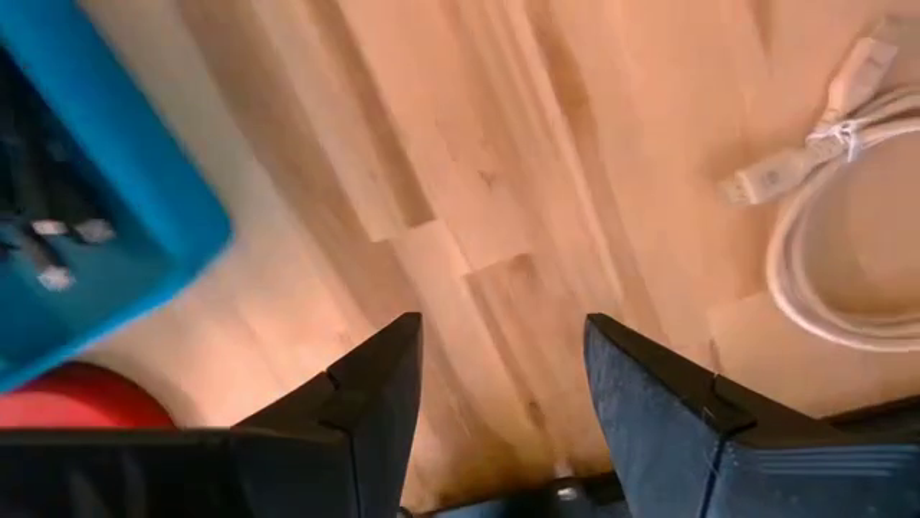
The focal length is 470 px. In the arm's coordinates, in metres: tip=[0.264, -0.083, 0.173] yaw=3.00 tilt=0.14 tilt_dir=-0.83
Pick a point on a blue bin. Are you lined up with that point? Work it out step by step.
Blue bin: pixel (132, 272)
Where the gripper would land: (514, 219)
Error right in the picture: about -0.255 m
Error up in the picture: about -0.038 m
Picture right, in the arm's axes = (cos(yaw), sin(yaw)) = (cos(3.00), sin(3.00)) = (-0.990, 0.141)
Picture up, in the arm's axes = (-sin(yaw), cos(yaw)) = (-0.141, -0.990)
Move = error right * picture right + error up * picture up = -0.255 * (-0.990, 0.141) + (-0.038) * (-0.141, -0.990) = (0.258, 0.002) m
Goal = tip + move = (0.264, -0.083) + (0.258, 0.002) = (0.522, -0.081) m
Distance to move = sqrt(0.258^2 + 0.002^2) = 0.258 m
Lined up (within 0.02 m)? 0.258 >= 0.02, so no
